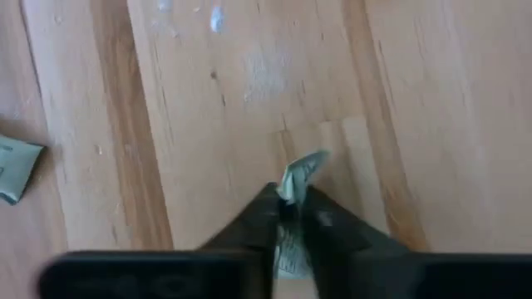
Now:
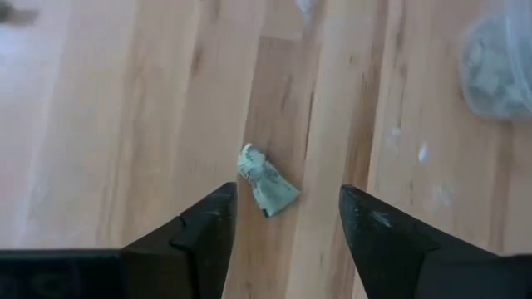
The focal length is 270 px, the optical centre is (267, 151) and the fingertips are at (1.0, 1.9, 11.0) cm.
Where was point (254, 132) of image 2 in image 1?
out of view
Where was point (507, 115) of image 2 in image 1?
out of view
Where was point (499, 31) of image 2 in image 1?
out of view
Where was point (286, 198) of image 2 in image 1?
[14, 165]
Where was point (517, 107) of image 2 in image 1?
out of view
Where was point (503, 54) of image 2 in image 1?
out of view
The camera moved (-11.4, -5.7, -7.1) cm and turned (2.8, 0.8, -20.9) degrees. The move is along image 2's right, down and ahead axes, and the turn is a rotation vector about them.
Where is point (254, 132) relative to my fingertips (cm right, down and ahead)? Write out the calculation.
Match in image 1: out of view, so can't triangulate
Estimated depth ≈ 18.9 cm
Right of the camera = (x - centre x) × depth / focal length = (254 - 267) × 18.9 / 270 = -0.9 cm
Down from the camera = (y - centre y) × depth / focal length = (132 - 151) × 18.9 / 270 = -1.3 cm
From the fingertips = (right, down, depth) - fingertips = (-0.9, -1.3, 18.9) - (1.0, 1.9, 11.0) = (-1.9, -3.2, 7.9) cm
Would the fingertips close on that exact spot? no
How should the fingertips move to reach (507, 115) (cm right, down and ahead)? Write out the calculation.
Match in image 1: out of view, so can't triangulate
Estimated depth ≈ 18.3 cm
Right of the camera ≈ 16.5 cm
Down from the camera ≈ -2.5 cm
From the fingertips = (right, down, depth) - fingertips = (16.5, -2.5, 18.3) - (1.0, 1.9, 11.0) = (15.5, -4.4, 7.3) cm
Would the fingertips close on that exact spot? no
